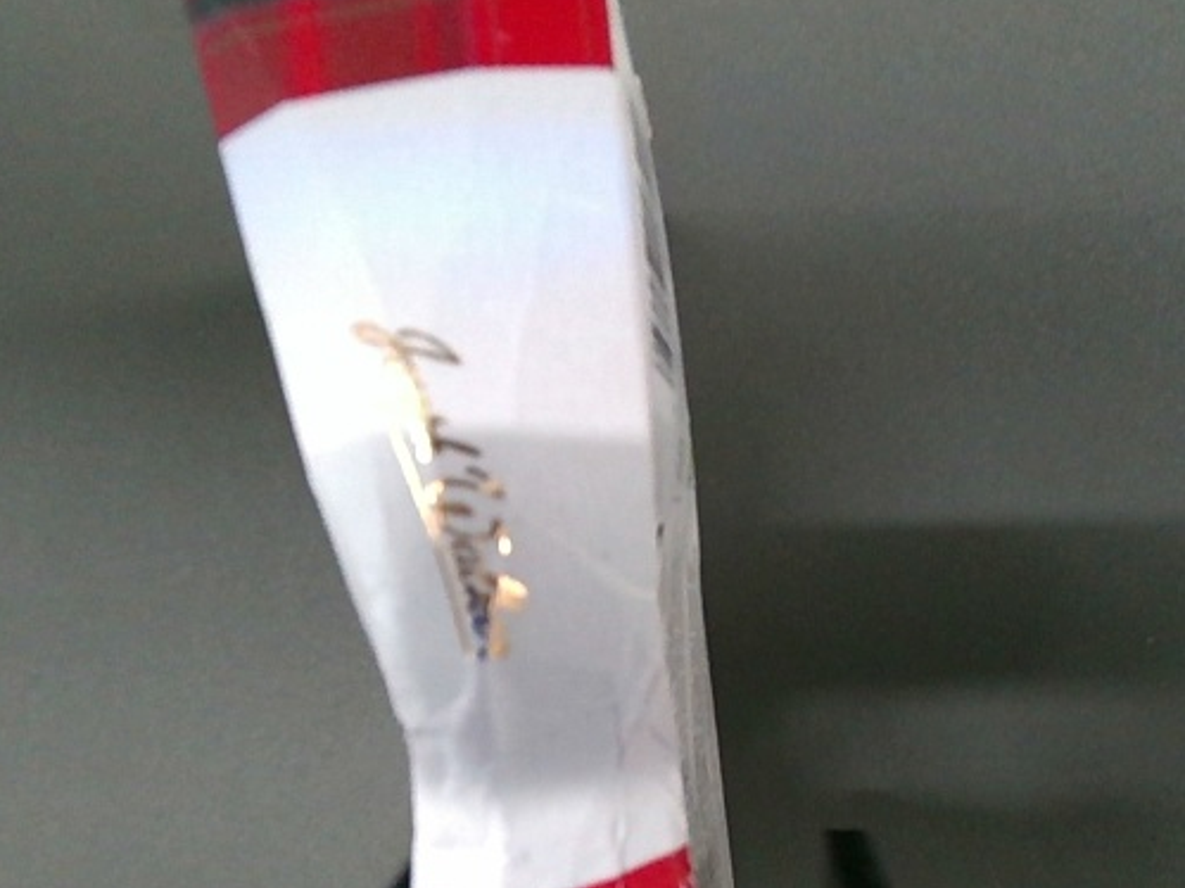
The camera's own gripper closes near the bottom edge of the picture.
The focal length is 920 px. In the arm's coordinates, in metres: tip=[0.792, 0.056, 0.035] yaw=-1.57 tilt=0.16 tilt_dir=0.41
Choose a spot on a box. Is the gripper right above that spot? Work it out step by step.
Box: at (488, 509)
Spot straight below the gripper: (638, 862)
Gap right in the image ≈ -0.002 m
Gap up in the image ≈ 0.059 m
Image right, in the arm's axes = (cos(yaw), sin(yaw)) = (cos(-1.57), sin(-1.57)) = (0.001, -1.000)
Image up, in the arm's axes = (-sin(yaw), cos(yaw)) = (1.000, 0.001)
Move = gap right * image right + gap up * image up = -0.002 * (0.001, -1.000) + 0.059 * (1.000, 0.001) = (0.059, 0.002) m
Target = tip + move = (0.792, 0.056) + (0.059, 0.002) = (0.851, 0.058) m
Length of the move = sqrt(0.059^2 + 0.002^2) = 0.059 m
Lined up (within 0.02 m)? 0.059 >= 0.02, so no
